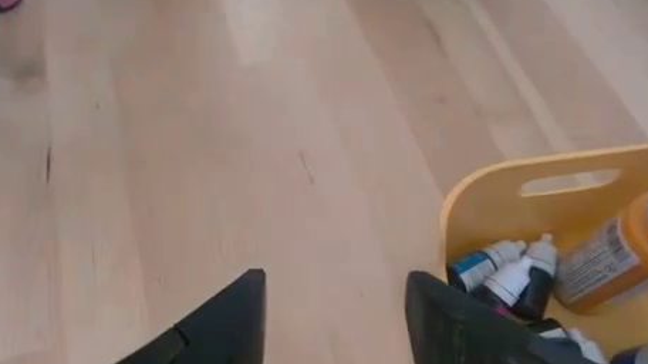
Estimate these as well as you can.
Left or right: which lateral move takes the gripper away from the tray located at 508,194?
a) right
b) left
Answer:
b
Looking at this image, if the gripper moves 26 centimetres forward, will the fingertips travel beyond the tray located at 508,194?
a) Yes
b) No
Answer:
a
Would a person carrying the orange bottle located at 635,245 over to the tray located at 508,194 have to move it toward the right or the left side of the photo?
a) left
b) right
Answer:
a
Does a forward move of 20 centimetres take the gripper's fingertips past the orange bottle located at 635,245?
a) No
b) Yes
Answer:
b
